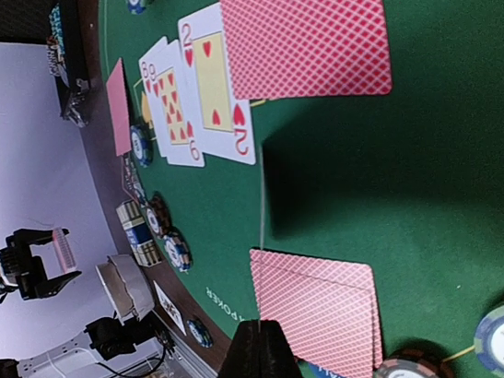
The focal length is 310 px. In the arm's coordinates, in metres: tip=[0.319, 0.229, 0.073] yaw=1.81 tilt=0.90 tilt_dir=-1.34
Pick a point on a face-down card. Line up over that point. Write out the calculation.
Face-down card: pixel (319, 313)
Going straight down, the gripper lands at: (364, 259)
Error right in the picture: about -0.017 m
Error up in the picture: about -0.048 m
Picture right, in the arm's axes = (cos(yaw), sin(yaw)) = (cos(1.81), sin(1.81)) = (-0.237, 0.972)
Picture up, in the arm's axes = (-sin(yaw), cos(yaw)) = (-0.972, -0.237)
Move = error right * picture right + error up * picture up = -0.017 * (-0.237, 0.972) + (-0.048) * (-0.972, -0.237) = (0.051, -0.005) m
Goal = tip + move = (0.319, 0.229) + (0.051, -0.005) = (0.370, 0.224) m
Distance to move = sqrt(0.051^2 + (-0.005)^2) = 0.051 m
Already lined up (within 0.02 m)? 0.051 >= 0.02, so no
